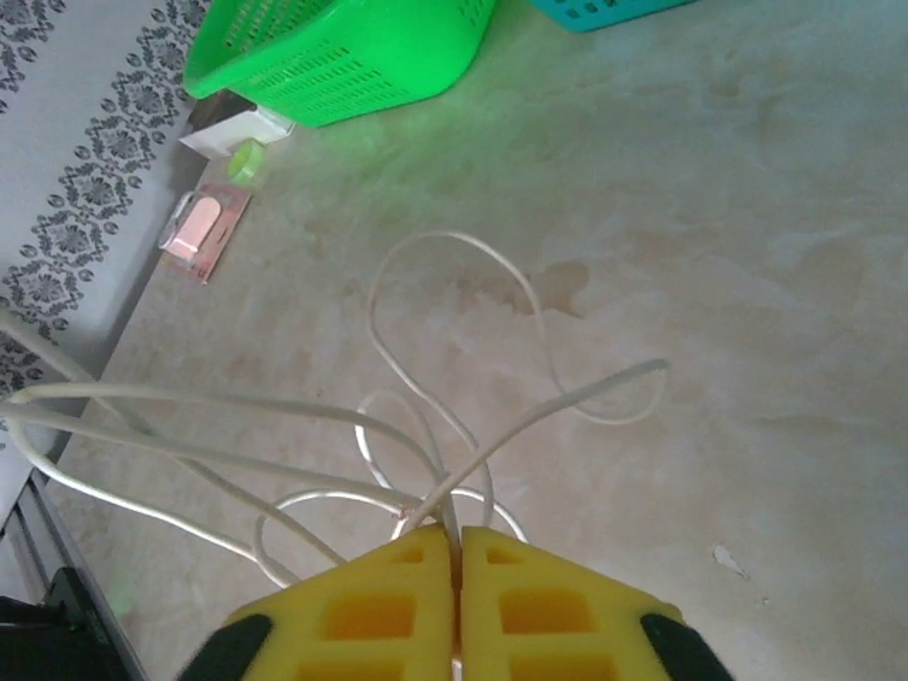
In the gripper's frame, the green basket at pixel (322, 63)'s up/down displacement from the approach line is 8.1 centimeters up.
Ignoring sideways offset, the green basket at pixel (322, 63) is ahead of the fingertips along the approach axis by 31.0 centimeters.
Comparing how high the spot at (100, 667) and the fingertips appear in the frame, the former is lower.
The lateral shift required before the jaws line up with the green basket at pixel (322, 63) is 7.9 centimeters left.
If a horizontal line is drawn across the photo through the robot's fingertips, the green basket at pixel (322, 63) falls above it.
